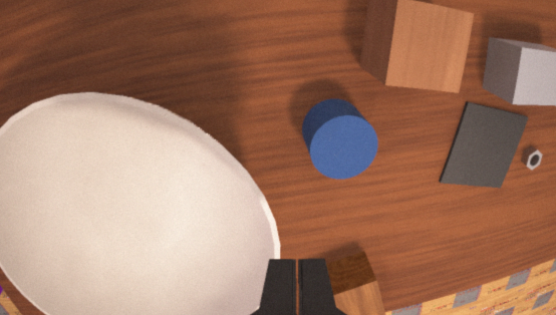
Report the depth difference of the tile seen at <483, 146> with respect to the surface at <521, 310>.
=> -119.8 centimeters
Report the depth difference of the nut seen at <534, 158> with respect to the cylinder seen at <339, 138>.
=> 5.2 centimeters
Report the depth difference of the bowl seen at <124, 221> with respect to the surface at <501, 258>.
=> -6.3 centimeters
